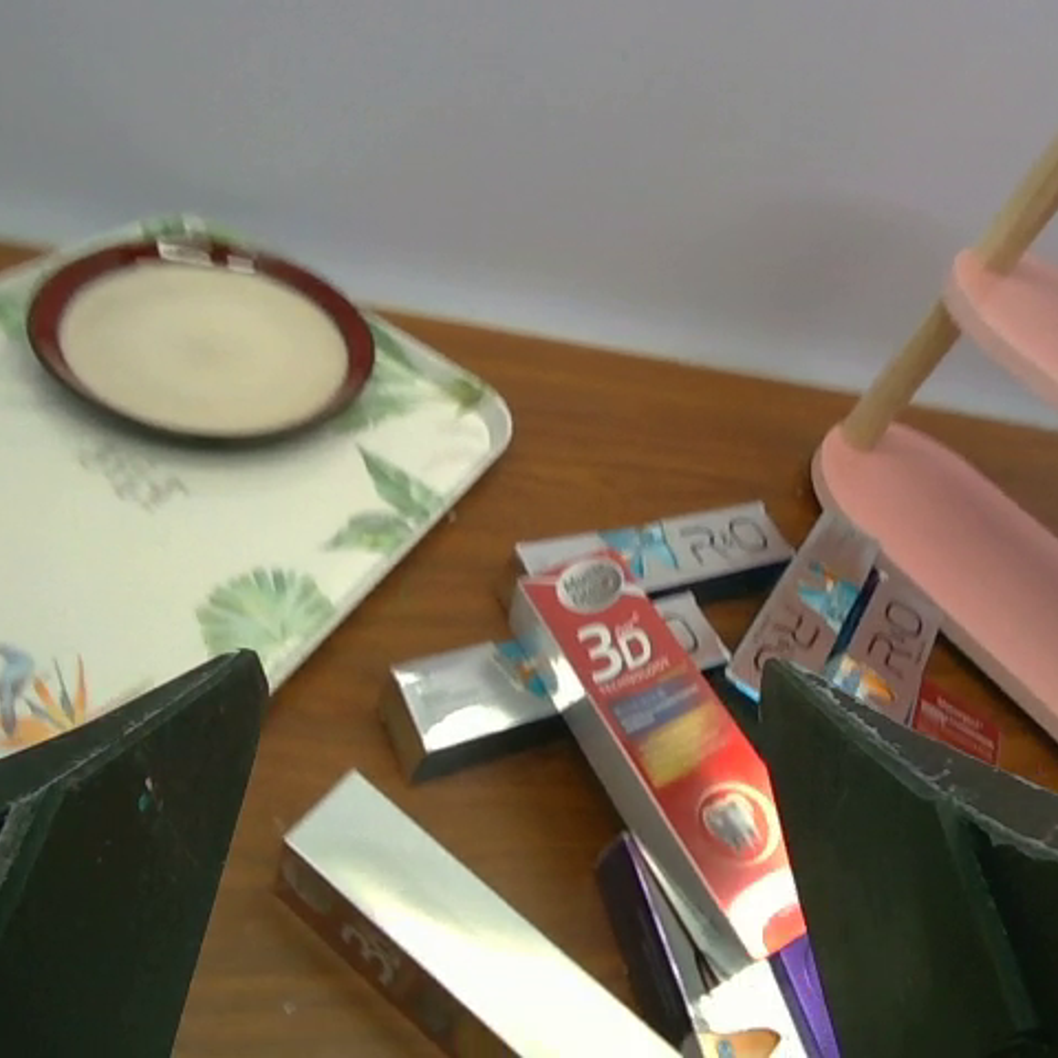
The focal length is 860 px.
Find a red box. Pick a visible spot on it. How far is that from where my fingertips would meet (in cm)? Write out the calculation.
Where the fingertips would meet: pixel (508, 678), depth ≈ 14.8 cm
Red box: pixel (682, 772), depth ≈ 37.1 cm
Ahead = object depth − fingertip depth = 37.1 − 14.8 = 22.3 cm
Right of the fingertips ≈ 6.3 cm
Down from the fingertips ≈ 7.8 cm
Distance = √(ahead² + right² + down²) = √(22.3² + 6.3² + 7.8²) = 24.5 cm
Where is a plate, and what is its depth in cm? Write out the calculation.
Location: (197, 340)
Edge pixels: (34, 298), (365, 381)
Apparent size = √((365 − 34)² + (381 − 298)²) = 341 px
Actual size ≈ 20.0 cm
Depth = focal length × actual size ÷ apparent size = 860 × 20.0 ÷ 341 = 50.4 cm
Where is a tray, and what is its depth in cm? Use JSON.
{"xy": [45, 560], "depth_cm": 42.3}
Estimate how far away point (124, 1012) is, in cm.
9.9
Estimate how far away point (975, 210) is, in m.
0.71
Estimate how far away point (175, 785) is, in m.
0.11
